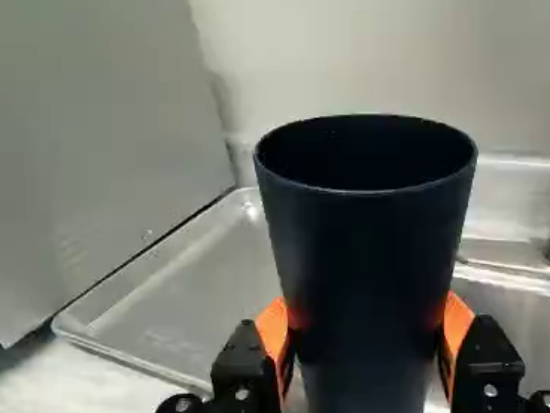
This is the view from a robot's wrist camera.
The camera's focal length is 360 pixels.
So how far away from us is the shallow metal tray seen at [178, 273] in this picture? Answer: 48.3 cm
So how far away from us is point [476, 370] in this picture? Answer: 10.5 cm
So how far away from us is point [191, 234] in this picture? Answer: 52.5 cm
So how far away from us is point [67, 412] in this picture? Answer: 32.6 cm
